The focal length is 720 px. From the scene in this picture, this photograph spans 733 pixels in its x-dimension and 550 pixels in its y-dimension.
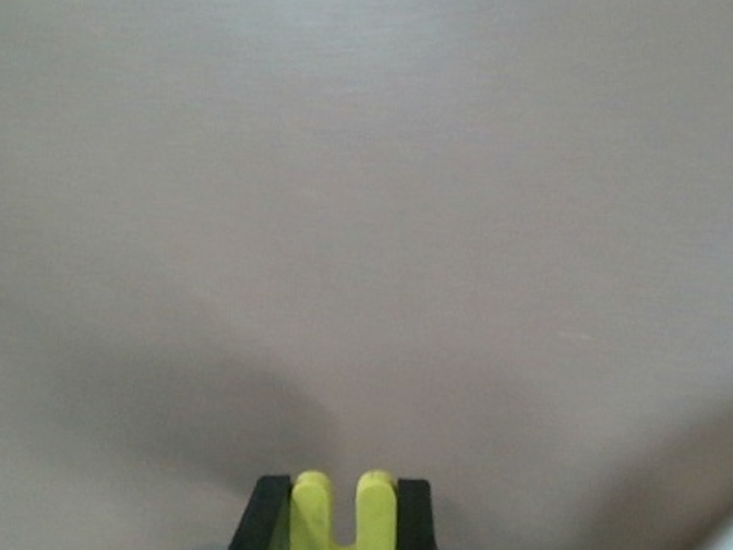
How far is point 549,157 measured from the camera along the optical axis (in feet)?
0.606

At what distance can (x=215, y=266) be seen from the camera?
0.189 metres

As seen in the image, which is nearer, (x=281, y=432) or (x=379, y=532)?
(x=379, y=532)

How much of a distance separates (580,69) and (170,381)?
135 millimetres

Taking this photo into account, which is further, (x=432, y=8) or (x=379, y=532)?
(x=432, y=8)

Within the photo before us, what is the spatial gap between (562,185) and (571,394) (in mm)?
55

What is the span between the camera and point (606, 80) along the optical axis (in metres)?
0.183

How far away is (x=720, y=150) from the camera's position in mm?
183

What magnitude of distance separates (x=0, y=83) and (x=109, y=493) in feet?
0.364

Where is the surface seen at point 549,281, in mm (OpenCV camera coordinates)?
(48, 2, 187)

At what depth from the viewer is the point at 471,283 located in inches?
7.38

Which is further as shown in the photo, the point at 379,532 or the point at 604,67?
the point at 604,67

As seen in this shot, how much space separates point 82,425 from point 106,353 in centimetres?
2.0

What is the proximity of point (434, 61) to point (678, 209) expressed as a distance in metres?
0.075

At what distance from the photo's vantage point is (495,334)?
0.188m

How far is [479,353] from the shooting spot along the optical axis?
18.9 centimetres

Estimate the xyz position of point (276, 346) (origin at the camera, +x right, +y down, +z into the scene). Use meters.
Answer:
(-0.024, 0.019, 0.190)

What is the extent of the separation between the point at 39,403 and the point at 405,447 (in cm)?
9.7

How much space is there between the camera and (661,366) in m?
0.188

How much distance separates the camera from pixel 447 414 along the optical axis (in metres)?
0.190

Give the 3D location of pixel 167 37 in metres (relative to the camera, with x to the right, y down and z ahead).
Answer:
(-0.051, -0.061, 0.185)
